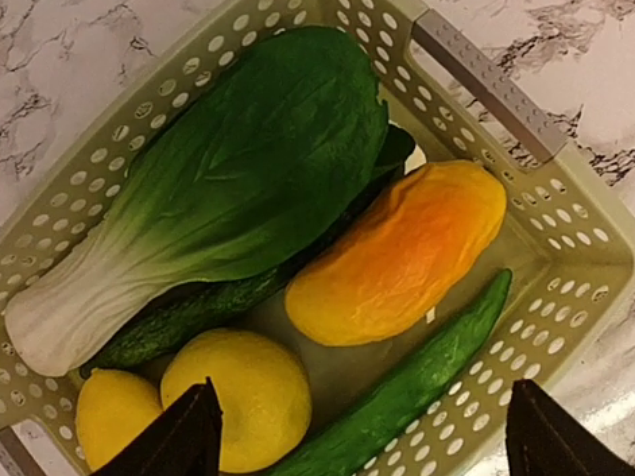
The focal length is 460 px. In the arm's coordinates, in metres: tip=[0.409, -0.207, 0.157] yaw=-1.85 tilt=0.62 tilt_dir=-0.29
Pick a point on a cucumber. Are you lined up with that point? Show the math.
Cucumber: pixel (326, 460)
Where the gripper would land, going straight down: (361, 337)
Gap right in the picture ≈ -0.018 m
Gap up in the picture ≈ -0.069 m
Picture right, in the arm's axes = (cos(yaw), sin(yaw)) = (cos(-1.85), sin(-1.85)) = (-0.276, -0.961)
Picture up, in the arm's axes = (-sin(yaw), cos(yaw)) = (0.961, -0.276)
Move = gap right × picture right + gap up × picture up = -0.018 × (-0.276, -0.961) + (-0.069) × (0.961, -0.276) = (-0.061, 0.036) m
Goal = tip + move = (0.409, -0.207) + (-0.061, 0.036) = (0.348, -0.171) m
Distance to move = √((-0.061)² + 0.036²) = 0.071 m
Lined up (within 0.02 m)? 0.071 ≥ 0.02, so no
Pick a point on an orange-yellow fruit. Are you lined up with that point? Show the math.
Orange-yellow fruit: pixel (425, 231)
Where the gripper would land, going straight down: (361, 337)
Gap right in the picture ≈ 0.028 m
Gap up in the picture ≈ 0.047 m
Picture right, in the arm's axes = (cos(yaw), sin(yaw)) = (cos(-1.85), sin(-1.85)) = (-0.276, -0.961)
Picture up, in the arm's axes = (-sin(yaw), cos(yaw)) = (0.961, -0.276)
Move = gap right × picture right + gap up × picture up = 0.028 × (-0.276, -0.961) + 0.047 × (0.961, -0.276) = (0.037, -0.040) m
Goal = tip + move = (0.409, -0.207) + (0.037, -0.040) = (0.446, -0.247) m
Distance to move = √(0.037² + (-0.040)²) = 0.054 m
Lined up (within 0.02 m)? 0.054 ≥ 0.02, so no
